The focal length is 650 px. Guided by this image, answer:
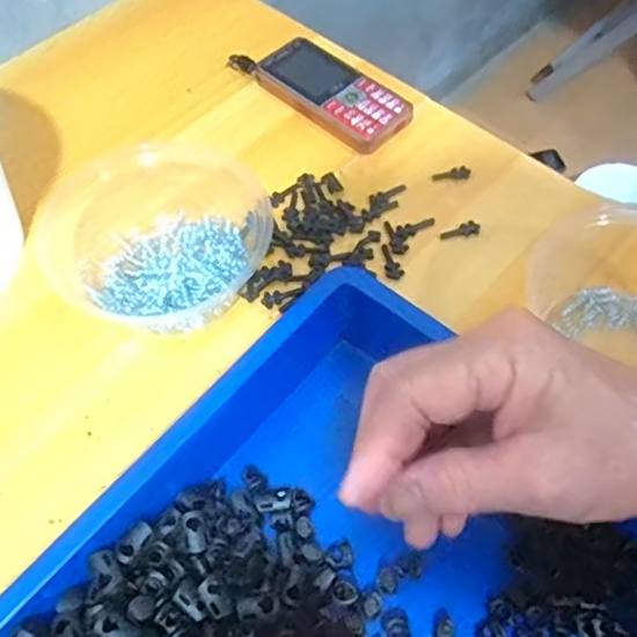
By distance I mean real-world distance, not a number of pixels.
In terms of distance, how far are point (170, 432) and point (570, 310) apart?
263 mm

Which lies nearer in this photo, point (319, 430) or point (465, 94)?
point (319, 430)

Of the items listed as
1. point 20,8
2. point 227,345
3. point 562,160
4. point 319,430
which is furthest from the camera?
point 562,160

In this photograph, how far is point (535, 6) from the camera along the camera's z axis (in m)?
1.317

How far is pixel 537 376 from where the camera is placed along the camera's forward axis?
0.223 metres

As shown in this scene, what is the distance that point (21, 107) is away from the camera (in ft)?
1.744

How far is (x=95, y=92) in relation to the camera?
1.780ft

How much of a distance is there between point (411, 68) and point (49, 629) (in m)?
1.039

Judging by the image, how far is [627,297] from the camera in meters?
0.419

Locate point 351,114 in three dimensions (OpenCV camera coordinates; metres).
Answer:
(0.025, -0.157, 0.496)

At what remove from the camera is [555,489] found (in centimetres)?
22.1

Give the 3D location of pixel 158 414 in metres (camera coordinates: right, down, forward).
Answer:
(-0.096, 0.057, 0.386)

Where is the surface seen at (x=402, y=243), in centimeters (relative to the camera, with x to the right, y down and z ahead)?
(5.9, -5.2, 45.3)

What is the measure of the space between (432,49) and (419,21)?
2.88 inches

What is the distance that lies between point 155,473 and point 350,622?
126 mm

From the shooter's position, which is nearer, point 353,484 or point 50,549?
point 353,484

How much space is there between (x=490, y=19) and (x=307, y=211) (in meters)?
0.947

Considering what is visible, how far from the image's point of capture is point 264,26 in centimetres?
57.2

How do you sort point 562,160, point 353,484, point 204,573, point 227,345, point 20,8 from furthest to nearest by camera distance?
1. point 562,160
2. point 20,8
3. point 227,345
4. point 204,573
5. point 353,484

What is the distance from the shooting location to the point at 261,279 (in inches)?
17.16

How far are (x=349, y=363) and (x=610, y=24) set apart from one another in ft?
4.411

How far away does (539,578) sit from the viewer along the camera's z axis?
1.076ft

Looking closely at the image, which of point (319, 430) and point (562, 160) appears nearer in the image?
point (319, 430)
